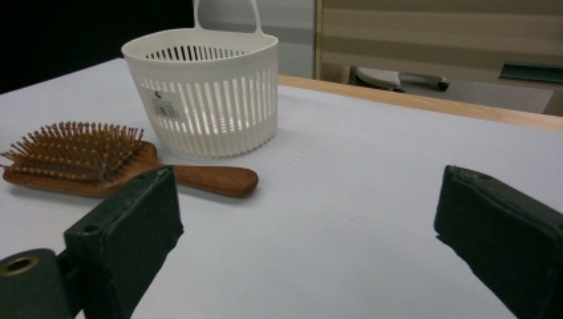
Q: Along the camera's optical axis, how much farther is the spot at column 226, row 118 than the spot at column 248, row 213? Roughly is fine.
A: 39 mm
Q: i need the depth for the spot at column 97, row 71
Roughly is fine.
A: 561 mm
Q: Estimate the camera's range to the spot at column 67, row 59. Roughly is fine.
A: 886 mm
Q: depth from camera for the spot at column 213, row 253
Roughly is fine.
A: 201 mm
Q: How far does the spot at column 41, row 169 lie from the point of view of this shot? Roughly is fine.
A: 253 mm
